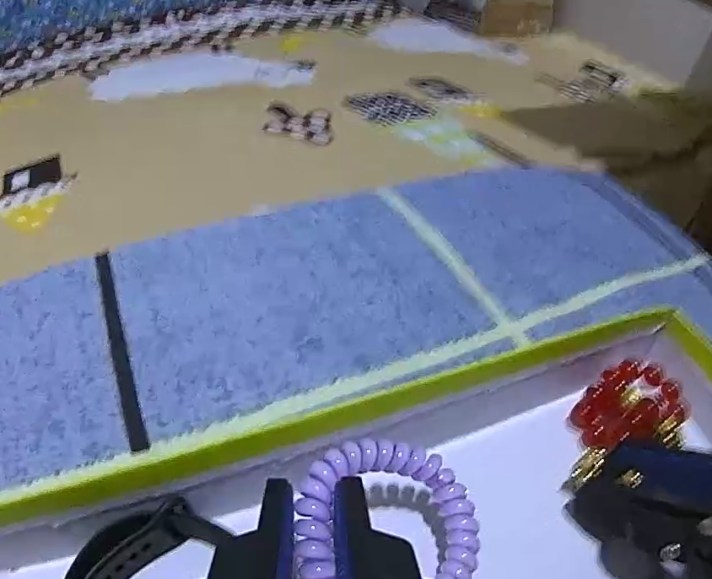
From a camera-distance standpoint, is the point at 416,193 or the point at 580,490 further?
the point at 416,193

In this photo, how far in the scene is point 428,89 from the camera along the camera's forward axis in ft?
2.29

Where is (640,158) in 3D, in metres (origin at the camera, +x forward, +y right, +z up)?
(0.574, 0.360, 0.175)

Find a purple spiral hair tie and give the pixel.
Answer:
[437,497]

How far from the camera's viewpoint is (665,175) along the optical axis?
588mm

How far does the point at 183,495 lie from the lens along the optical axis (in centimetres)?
12.9

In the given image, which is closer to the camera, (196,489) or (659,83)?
(196,489)

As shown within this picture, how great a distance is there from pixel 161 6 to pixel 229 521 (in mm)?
1227

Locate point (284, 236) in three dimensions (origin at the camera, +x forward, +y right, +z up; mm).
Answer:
(256, -35, 26)

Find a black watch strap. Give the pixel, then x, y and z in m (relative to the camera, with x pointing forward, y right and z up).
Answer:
(116, 556), at (0.114, -0.063, -0.070)

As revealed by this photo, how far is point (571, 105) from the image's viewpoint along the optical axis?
0.72m

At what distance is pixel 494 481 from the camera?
0.16 m

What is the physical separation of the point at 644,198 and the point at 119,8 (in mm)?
1102

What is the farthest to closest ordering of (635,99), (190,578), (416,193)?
1. (635,99)
2. (416,193)
3. (190,578)

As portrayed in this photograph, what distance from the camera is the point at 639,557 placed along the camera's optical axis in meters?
0.14

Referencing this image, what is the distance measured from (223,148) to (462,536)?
0.47 m

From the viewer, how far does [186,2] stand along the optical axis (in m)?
1.06

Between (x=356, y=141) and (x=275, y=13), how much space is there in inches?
30.08

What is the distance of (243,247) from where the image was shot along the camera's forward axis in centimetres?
24.7
